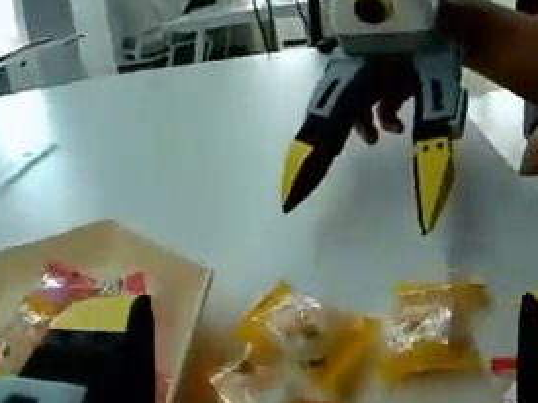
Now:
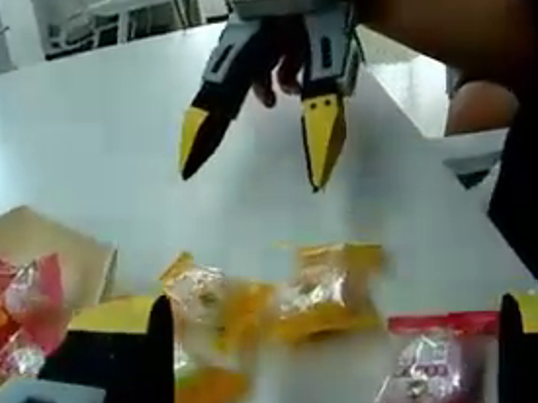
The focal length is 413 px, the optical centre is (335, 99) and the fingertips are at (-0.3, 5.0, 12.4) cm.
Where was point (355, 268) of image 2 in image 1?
[459, 309]
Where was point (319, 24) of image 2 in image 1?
[430, 64]
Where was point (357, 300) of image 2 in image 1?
[460, 340]
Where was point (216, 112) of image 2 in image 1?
[320, 147]
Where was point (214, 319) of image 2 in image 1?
[313, 352]
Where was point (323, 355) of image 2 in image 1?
[426, 393]
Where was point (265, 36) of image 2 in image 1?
[369, 72]
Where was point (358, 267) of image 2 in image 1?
[463, 307]
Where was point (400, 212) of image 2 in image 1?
[501, 253]
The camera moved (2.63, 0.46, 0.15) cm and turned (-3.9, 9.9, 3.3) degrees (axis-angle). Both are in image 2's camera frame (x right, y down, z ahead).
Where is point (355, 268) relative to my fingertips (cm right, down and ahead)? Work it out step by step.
Match in image 1: (459, 309)
Lens distortion: too large to triangulate
Estimated depth ≈ 19.0 cm
Right of the camera ≈ 1.0 cm
Down from the camera ≈ 8.3 cm
Offset = (right, down, depth) − fingertips = (1.0, 8.3, 19.0) − (-0.3, 5.0, 12.4) = (1.3, 3.3, 6.6) cm
Between the fingers? no
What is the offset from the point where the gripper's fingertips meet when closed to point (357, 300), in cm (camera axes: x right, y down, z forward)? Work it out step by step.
Match in image 1: (460, 340)
Lens distortion: too large to triangulate
Estimated depth ≈ 17.5 cm
Right of the camera ≈ 1.0 cm
Down from the camera ≈ 9.3 cm
Offset = (right, down, depth) − fingertips = (1.0, 9.3, 17.5) − (-0.3, 5.0, 12.4) = (1.3, 4.3, 5.1) cm
Between the fingers? no
